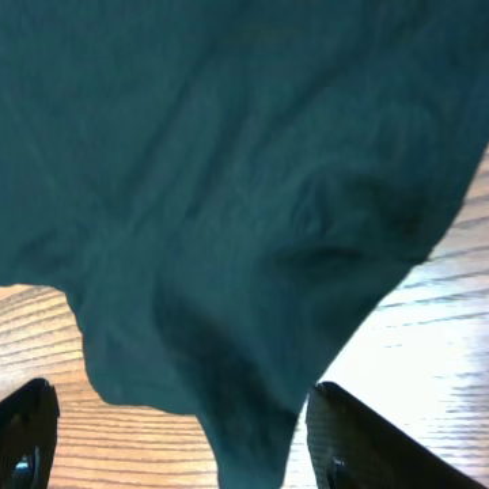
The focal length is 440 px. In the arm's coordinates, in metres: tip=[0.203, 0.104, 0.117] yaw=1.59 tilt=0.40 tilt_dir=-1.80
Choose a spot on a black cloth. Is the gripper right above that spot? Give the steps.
Black cloth: at (192, 160)
Going straight down, the gripper lands at: (282, 239)
Offset right in the picture ≈ -0.045 m
Offset up in the picture ≈ 0.032 m
Picture right, in the arm's axes = (cos(yaw), sin(yaw)) = (cos(1.59), sin(1.59)) = (-0.019, 1.000)
Picture up, in the arm's axes = (-sin(yaw), cos(yaw)) = (-1.000, -0.019)
Move = offset right × picture right + offset up × picture up = -0.045 × (-0.019, 1.000) + 0.032 × (-1.000, -0.019) = (-0.031, -0.046) m
Goal = tip + move = (0.203, 0.104) + (-0.031, -0.046) = (0.172, 0.058) m
Distance to move = √((-0.031)² + (-0.046)²) = 0.055 m
Lined up (within 0.02 m)? 0.055 ≥ 0.02, so no
